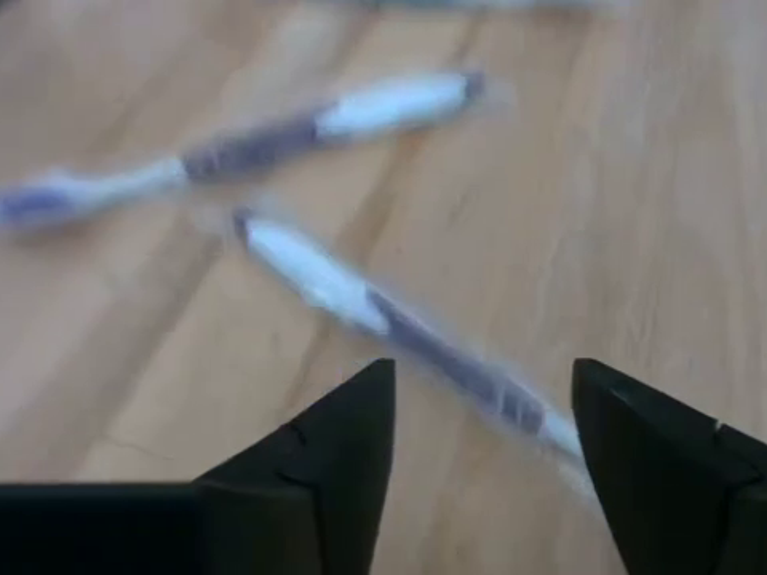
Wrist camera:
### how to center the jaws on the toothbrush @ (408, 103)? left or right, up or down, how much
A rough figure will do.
Left by 22 mm, up by 53 mm

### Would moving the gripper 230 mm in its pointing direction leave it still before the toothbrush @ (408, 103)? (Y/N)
N

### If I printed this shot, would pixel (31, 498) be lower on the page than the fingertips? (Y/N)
Y

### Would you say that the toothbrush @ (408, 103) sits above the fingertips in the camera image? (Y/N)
Y

